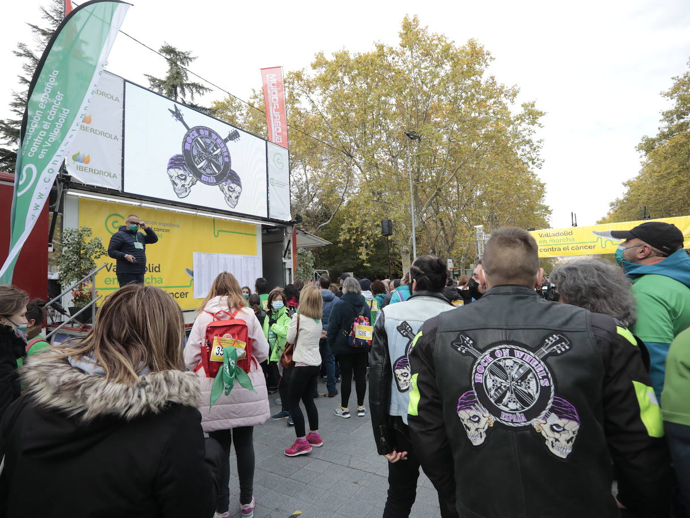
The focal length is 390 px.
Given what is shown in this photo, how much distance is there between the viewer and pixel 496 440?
1523mm

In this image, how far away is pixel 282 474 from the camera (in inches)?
153

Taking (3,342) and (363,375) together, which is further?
(363,375)

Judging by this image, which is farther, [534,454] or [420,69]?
[420,69]

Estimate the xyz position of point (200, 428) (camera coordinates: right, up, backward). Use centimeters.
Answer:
(-51, -60, -135)

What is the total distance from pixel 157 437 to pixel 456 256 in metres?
34.1

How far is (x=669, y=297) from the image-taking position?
7.28ft

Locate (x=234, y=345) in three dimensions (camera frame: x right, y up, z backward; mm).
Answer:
(-877, -683, -3064)

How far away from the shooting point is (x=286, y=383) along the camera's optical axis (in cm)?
508

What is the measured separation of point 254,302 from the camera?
22.6 feet

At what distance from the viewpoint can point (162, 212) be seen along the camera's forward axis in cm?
909

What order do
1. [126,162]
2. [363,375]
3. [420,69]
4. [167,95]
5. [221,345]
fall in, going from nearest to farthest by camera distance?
[221,345]
[363,375]
[126,162]
[420,69]
[167,95]

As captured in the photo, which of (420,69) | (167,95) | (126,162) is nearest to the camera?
(126,162)

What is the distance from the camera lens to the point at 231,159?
35.2 ft

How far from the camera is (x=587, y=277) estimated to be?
94.5 inches

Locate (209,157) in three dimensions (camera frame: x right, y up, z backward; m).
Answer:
(-3.53, 2.65, -10.04)

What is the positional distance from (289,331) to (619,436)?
144 inches

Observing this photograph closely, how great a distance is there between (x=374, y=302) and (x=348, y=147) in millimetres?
19148

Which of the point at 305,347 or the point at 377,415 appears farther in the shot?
the point at 305,347

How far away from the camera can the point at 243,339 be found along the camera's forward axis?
10.2 ft

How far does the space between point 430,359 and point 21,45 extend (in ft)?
99.2

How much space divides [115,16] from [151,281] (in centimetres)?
505

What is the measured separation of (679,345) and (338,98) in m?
23.7
